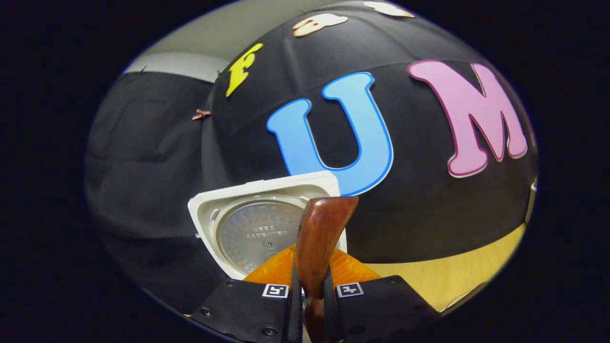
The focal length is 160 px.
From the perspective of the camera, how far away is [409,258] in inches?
12.46

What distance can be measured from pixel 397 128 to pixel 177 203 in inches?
32.81

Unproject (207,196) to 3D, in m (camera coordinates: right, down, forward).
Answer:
(-0.130, 0.030, 0.169)

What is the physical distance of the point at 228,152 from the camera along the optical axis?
0.555 m

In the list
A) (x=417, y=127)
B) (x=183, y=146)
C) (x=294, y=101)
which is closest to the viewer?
(x=417, y=127)

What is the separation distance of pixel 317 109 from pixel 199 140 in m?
0.654

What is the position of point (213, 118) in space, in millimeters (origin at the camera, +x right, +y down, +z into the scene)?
(-461, -322, 608)

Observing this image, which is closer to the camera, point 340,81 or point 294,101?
point 340,81

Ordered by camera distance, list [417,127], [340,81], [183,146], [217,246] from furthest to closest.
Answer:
1. [183,146]
2. [340,81]
3. [417,127]
4. [217,246]

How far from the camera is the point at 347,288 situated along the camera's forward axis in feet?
0.190

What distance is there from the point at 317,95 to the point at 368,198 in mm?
308

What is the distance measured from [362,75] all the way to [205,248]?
35.89 inches

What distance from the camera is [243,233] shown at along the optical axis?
7.42 inches

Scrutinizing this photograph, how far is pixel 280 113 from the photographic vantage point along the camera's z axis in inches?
15.55

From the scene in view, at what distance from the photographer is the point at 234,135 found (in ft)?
1.716

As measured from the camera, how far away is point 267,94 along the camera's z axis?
412mm

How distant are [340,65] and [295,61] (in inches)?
6.12

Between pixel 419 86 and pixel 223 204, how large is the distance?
44.5 centimetres

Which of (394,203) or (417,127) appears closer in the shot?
(417,127)

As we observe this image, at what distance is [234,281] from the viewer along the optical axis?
0.194ft

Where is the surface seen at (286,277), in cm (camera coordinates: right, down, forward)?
(-1.3, 7.3, 7.6)

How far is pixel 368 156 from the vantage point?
12.02 inches

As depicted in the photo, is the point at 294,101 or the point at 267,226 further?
the point at 294,101
